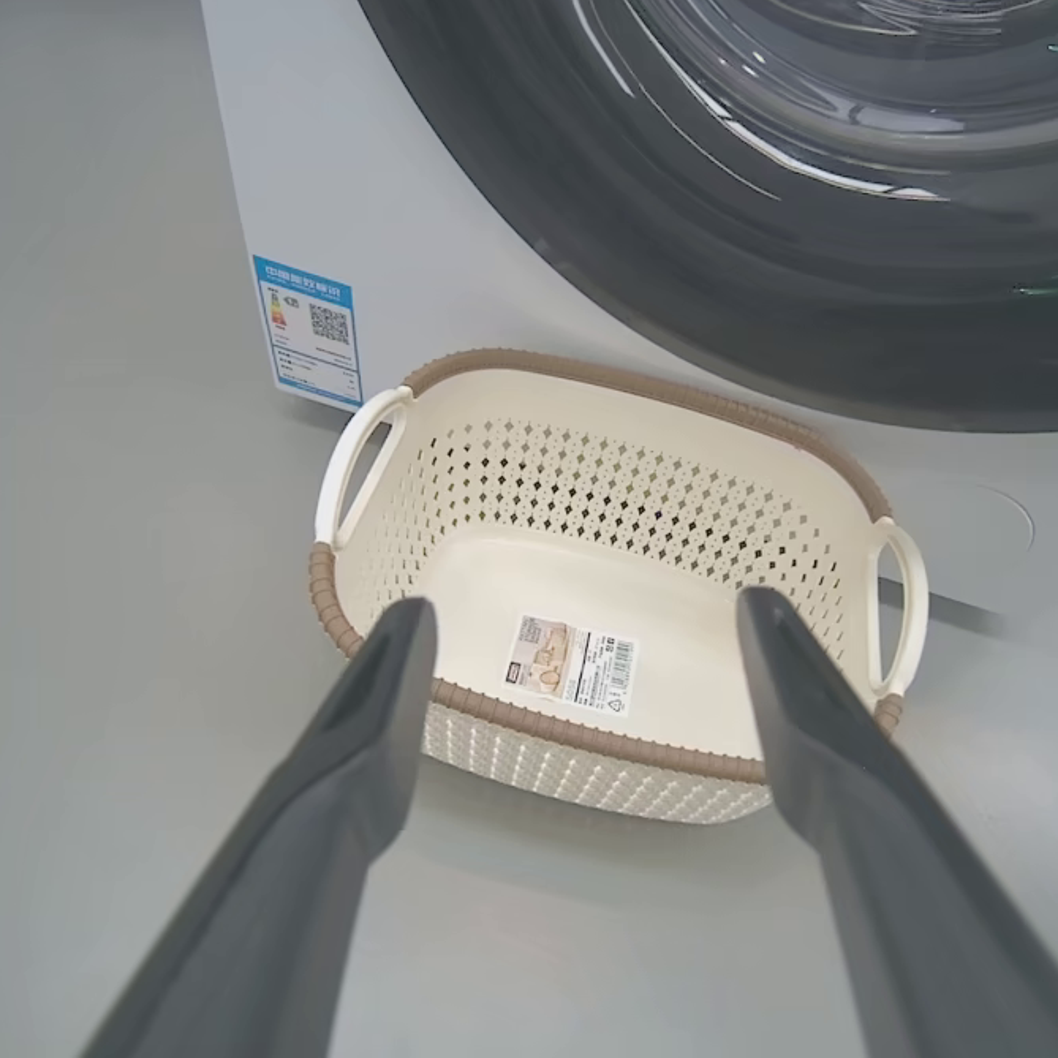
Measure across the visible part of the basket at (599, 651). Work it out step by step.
Actual size ≈ 22.9 cm
Edge pixels: (561, 799), (670, 383)
Size in pixels = √((670 - 561)² + (799 - 383)²) = 430 px
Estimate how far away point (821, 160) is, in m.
0.339
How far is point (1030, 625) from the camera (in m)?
0.567
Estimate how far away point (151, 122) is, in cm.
74.9
